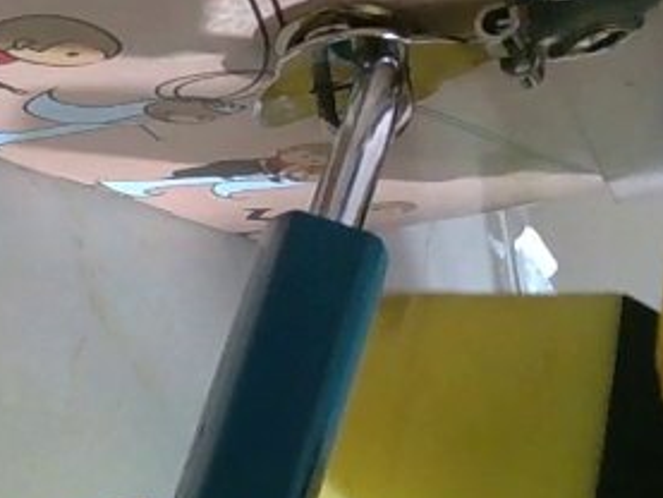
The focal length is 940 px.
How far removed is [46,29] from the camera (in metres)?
0.087

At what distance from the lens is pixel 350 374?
8.2 centimetres

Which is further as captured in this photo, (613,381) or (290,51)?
(613,381)

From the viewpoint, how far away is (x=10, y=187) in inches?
4.92

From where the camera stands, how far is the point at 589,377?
138mm

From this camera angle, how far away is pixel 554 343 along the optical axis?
0.136 metres

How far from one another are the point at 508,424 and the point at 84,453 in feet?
0.193

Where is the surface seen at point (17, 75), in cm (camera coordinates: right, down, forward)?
(-3.3, -1.9, 9.7)

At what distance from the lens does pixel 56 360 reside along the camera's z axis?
12.9cm

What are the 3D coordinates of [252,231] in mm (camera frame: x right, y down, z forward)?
(-16, -4, 194)

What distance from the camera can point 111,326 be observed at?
5.69 inches

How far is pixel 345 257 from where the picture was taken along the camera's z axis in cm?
8.3

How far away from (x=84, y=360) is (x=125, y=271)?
19mm

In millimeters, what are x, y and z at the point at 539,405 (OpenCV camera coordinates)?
(27, 21, 133)

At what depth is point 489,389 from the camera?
13.0cm

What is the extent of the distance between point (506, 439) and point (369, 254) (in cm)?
5.6

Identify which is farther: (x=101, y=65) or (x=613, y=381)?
(x=613, y=381)

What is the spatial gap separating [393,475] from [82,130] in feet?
0.191

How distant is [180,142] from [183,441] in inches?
2.31
